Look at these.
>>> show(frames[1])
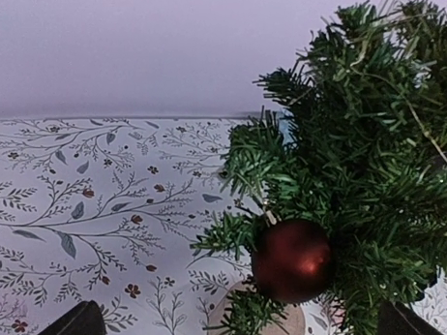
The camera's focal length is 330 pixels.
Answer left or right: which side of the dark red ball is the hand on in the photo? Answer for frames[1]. Left.
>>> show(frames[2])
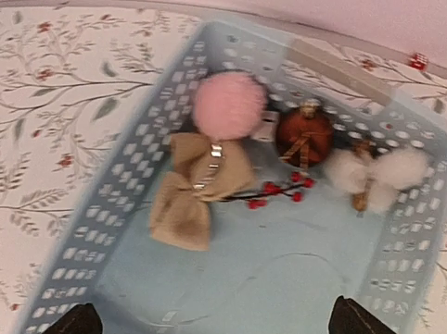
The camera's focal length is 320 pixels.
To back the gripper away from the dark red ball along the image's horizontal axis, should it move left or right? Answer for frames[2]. Left.
